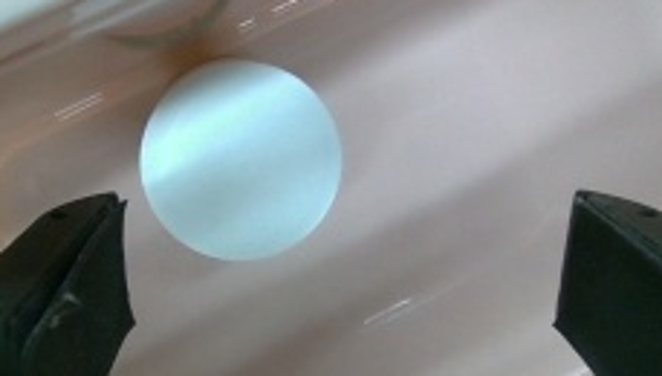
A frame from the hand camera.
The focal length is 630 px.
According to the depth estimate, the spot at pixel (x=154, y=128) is 4.6 inches from the camera.
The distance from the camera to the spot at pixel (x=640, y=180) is 8.1 inches.
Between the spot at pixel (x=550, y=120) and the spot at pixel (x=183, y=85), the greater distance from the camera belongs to the spot at pixel (x=550, y=120).
